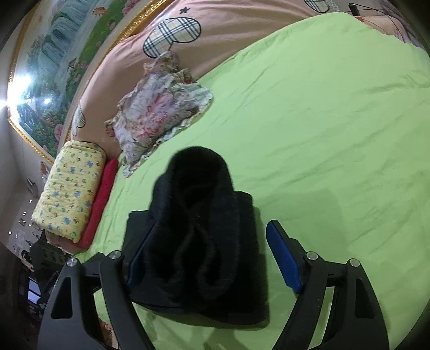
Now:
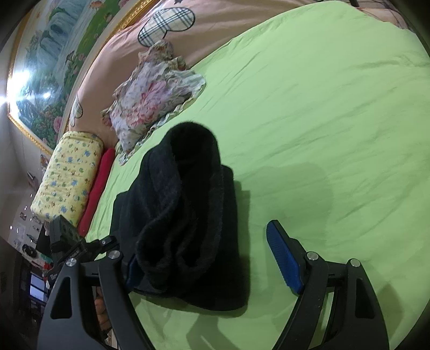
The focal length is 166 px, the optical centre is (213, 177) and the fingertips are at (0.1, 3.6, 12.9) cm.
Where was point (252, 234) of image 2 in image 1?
[269, 257]
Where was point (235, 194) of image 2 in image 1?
[254, 220]
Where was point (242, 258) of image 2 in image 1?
[260, 279]
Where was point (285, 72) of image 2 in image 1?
[296, 93]
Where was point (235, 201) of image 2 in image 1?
[254, 226]
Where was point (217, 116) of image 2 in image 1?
[227, 134]
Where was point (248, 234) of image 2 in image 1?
[264, 256]
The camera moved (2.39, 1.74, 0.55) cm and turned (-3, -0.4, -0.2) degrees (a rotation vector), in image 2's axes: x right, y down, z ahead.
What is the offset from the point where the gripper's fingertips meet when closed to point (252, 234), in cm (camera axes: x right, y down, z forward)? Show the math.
Match in image 1: (269, 257)
Lens distortion: too large to triangulate
Estimated depth ~ 12.2 cm
Right of the camera ~ 3.0 cm
Down from the camera ~ 4.4 cm
Offset = (right, down, depth) - fingertips = (3.0, 4.4, 12.2) - (0.1, 3.6, 12.9) = (2.9, 0.8, -0.7) cm
Is that point where the fingertips would close? maybe
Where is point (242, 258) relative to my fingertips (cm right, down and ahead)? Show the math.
Match in image 1: (260, 279)
Lens distortion: too large to triangulate
Estimated depth ~ 11.6 cm
Right of the camera ~ 2.2 cm
Down from the camera ~ 6.2 cm
Offset = (right, down, depth) - fingertips = (2.2, 6.2, 11.6) - (0.1, 3.6, 12.9) = (2.1, 2.6, -1.3) cm
Is that point where the fingertips would close? no
